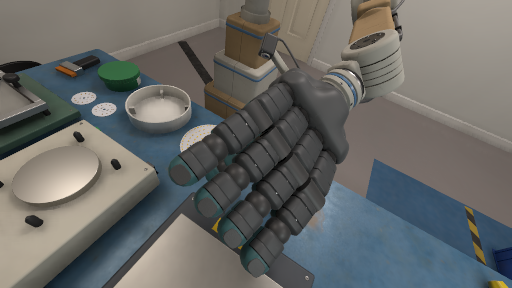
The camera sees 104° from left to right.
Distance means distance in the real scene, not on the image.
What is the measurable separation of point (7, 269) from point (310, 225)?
1.308ft

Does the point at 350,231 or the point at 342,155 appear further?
the point at 350,231

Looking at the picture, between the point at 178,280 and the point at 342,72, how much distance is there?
302mm

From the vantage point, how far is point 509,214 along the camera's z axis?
1.468 meters

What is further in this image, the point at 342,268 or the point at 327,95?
the point at 342,268

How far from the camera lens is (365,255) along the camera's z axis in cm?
35.0

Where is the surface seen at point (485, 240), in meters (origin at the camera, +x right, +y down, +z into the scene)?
(1.468, 0.617, 1.292)

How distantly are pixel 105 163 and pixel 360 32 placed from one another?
1.573ft

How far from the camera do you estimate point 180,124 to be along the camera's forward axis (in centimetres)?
45.9

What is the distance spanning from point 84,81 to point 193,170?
1.891 feet

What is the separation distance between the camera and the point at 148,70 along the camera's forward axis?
1.860 meters

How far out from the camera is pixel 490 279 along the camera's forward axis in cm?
36.0

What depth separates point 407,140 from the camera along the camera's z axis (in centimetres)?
183.5

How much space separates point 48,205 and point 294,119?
332 mm

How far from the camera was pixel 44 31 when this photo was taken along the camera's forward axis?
1349 mm

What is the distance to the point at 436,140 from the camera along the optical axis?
6.272 ft

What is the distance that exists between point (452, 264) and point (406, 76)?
2246mm

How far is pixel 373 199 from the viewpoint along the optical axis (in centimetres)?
135.1

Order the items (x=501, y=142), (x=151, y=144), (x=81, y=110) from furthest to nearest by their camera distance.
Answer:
(x=501, y=142) → (x=81, y=110) → (x=151, y=144)

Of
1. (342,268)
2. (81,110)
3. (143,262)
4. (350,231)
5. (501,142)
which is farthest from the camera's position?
(501,142)

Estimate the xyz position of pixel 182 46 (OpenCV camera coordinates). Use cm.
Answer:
(-81.7, -108.4, 224.6)

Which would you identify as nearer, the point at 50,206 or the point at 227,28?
the point at 50,206

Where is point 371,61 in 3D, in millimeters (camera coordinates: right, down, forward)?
(149, -106, 260)
